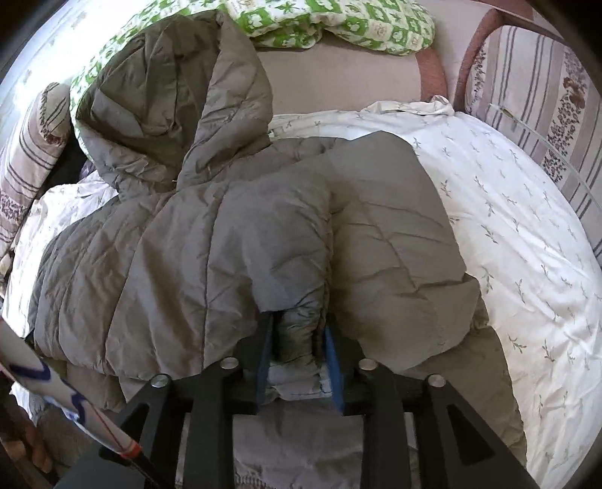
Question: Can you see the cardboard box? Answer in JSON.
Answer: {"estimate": false}

